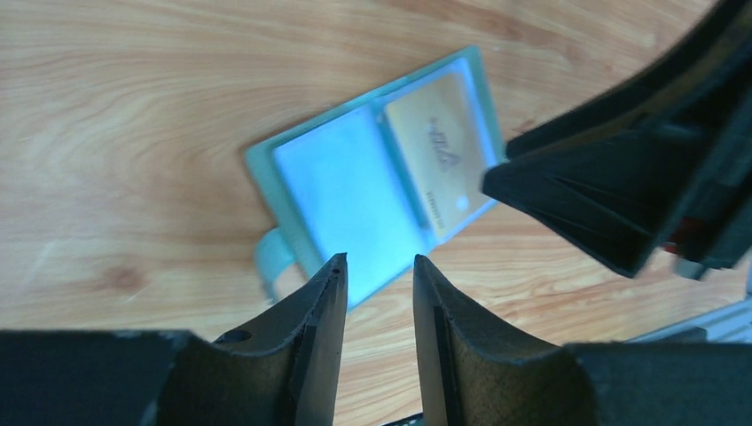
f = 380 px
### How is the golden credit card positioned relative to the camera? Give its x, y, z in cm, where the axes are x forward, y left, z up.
(22.1, -2.7, 5.8)

